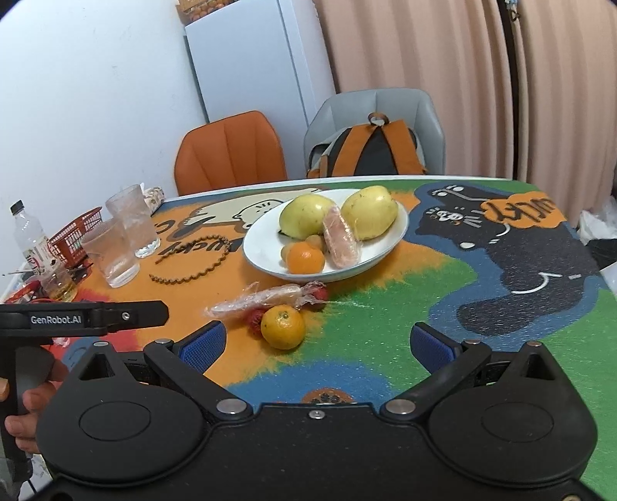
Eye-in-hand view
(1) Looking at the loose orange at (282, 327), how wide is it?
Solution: 4.0 centimeters.
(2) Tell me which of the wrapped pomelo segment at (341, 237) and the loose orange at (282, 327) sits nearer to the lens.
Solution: The loose orange.
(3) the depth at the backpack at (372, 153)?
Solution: 77.8 centimeters.
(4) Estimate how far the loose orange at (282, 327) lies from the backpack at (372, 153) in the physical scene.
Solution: 67.0 centimeters.
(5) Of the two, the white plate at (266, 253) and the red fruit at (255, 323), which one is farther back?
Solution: The white plate.
